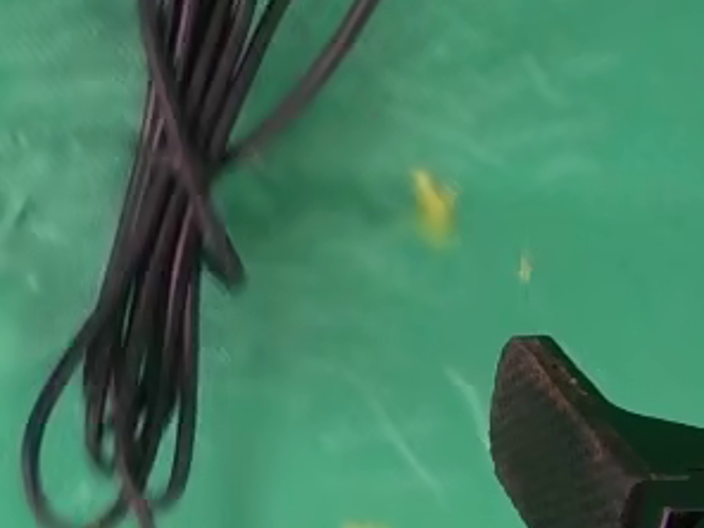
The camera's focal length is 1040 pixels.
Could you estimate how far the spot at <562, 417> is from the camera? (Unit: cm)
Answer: Depth: 13.7 centimetres.
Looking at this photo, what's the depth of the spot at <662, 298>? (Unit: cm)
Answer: The camera is 26.2 centimetres from the spot at <662, 298>.
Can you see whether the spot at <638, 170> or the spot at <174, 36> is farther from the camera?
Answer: The spot at <638, 170>, by depth.
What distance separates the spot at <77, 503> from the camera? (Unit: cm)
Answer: Approximately 23.0 centimetres.
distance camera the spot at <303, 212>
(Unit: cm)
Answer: Roughly 22.8 centimetres.
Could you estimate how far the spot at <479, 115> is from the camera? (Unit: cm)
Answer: 23.6 centimetres.
